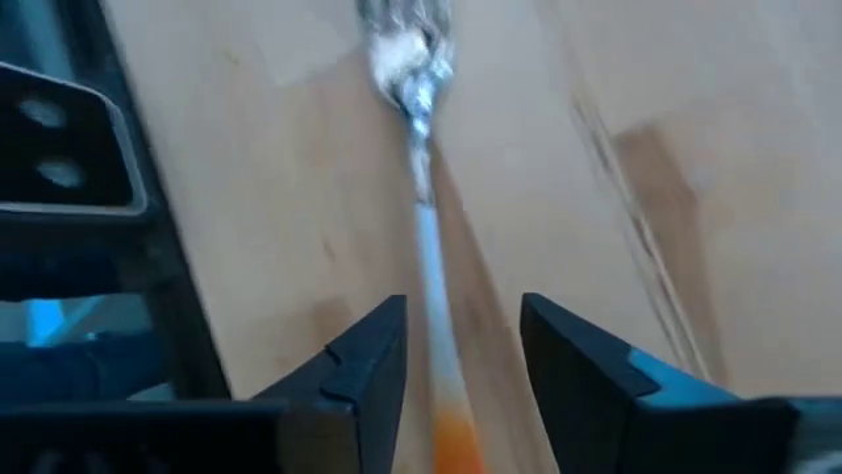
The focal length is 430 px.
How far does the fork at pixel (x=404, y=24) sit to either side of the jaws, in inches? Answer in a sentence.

Measured left/right from the fingertips, the fork at pixel (x=404, y=24) sits 0.7 in to the left.

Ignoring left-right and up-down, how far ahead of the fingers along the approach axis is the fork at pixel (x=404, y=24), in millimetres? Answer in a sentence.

Counting only the direction the gripper points, the fork at pixel (x=404, y=24) is ahead of the jaw tips by 51 mm.

